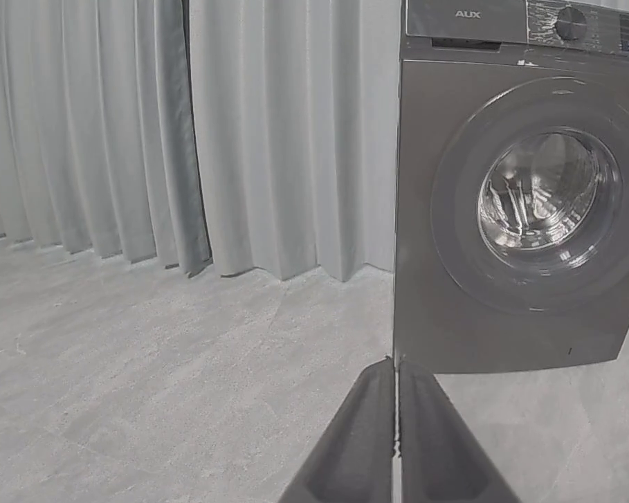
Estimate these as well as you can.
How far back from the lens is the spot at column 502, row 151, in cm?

55.4 centimetres.

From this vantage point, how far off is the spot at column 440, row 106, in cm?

55.8 centimetres.

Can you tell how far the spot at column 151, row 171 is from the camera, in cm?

119.8 centimetres.

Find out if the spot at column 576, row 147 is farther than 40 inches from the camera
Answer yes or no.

No.

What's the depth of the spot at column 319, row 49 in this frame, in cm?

94.0 centimetres.

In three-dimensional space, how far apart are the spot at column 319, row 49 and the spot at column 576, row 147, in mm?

746 millimetres.

